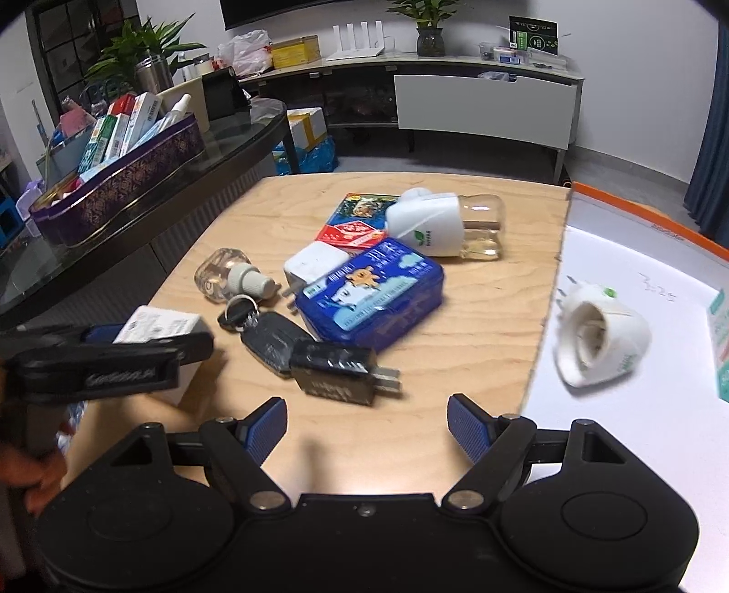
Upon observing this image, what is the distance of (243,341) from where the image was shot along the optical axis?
8.63 inches

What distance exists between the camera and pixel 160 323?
0.199 meters

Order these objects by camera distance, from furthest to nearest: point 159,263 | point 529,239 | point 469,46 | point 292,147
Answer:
point 469,46
point 292,147
point 159,263
point 529,239

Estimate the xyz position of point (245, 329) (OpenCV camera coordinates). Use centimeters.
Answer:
(-8.4, 0.6, 22.4)

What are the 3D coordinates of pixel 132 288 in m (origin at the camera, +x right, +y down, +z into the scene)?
(-0.309, -0.043, 0.367)

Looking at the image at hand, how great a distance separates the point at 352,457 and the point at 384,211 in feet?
0.677

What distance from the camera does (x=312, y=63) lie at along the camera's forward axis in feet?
3.453

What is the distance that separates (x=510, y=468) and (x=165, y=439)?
0.278 feet

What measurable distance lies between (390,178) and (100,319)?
426mm

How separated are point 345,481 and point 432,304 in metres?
0.125

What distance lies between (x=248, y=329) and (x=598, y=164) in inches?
64.49

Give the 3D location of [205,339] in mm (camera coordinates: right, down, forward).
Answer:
(-99, 11, 191)

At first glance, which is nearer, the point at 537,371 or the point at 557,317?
the point at 537,371

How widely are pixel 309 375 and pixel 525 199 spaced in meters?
0.287

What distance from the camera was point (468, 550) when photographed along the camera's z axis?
4.3 centimetres

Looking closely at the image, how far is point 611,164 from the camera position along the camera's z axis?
44.64 inches

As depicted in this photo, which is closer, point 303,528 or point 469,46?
point 303,528

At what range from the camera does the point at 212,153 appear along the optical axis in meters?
0.373

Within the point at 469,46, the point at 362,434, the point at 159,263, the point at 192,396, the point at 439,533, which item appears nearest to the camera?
the point at 439,533

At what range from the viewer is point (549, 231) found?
27.8 cm

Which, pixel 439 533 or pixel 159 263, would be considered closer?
pixel 439 533

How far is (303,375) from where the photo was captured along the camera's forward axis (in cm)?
18.1

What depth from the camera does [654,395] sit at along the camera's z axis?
0.524 feet
